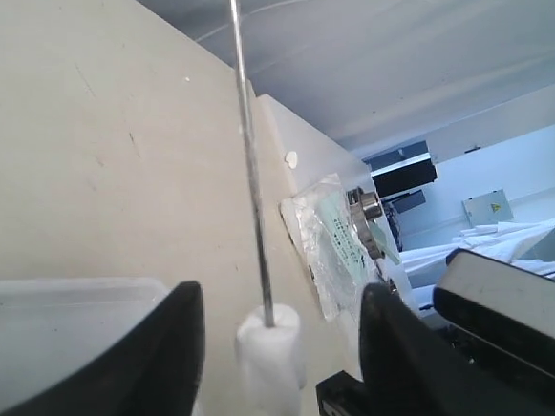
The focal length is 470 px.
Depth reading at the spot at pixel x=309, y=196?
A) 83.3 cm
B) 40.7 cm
A) 83.3 cm
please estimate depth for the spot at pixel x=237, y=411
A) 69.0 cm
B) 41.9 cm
B) 41.9 cm
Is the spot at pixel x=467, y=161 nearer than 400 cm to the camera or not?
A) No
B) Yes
A) No
